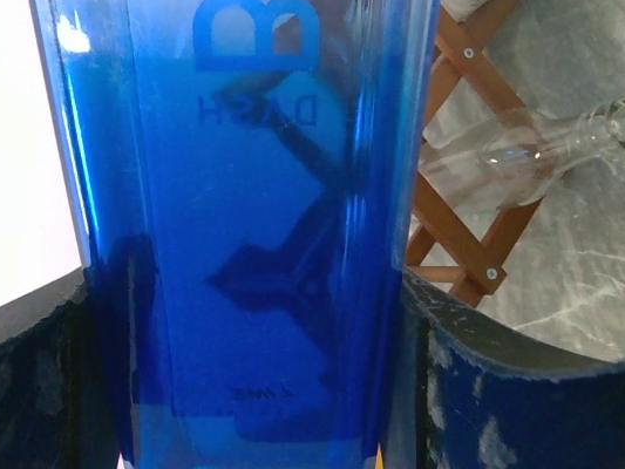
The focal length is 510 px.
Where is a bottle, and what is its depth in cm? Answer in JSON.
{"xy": [493, 169], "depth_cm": 33.4}
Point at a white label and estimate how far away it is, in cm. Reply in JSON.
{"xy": [461, 2], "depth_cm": 36.5}
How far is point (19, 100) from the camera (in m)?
0.568
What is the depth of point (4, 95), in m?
0.563
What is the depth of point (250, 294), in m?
0.091
